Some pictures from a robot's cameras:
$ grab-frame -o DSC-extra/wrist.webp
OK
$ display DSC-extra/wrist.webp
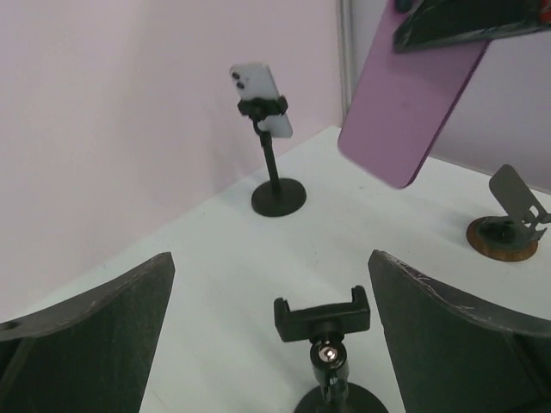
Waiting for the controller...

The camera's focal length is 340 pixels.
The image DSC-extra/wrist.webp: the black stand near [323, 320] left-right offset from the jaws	right: 4 centimeters
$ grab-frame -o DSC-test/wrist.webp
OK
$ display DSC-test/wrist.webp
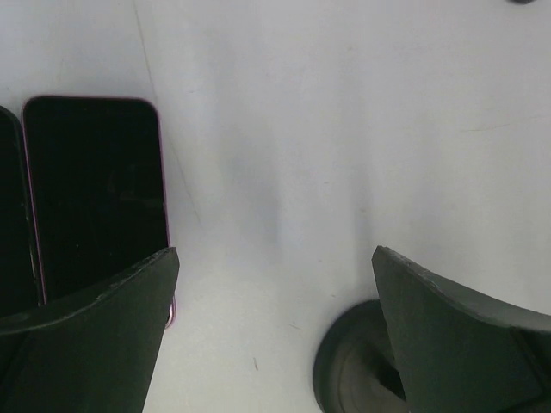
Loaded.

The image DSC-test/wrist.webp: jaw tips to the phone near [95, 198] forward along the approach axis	6 centimeters
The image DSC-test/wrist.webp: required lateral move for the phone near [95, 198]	left
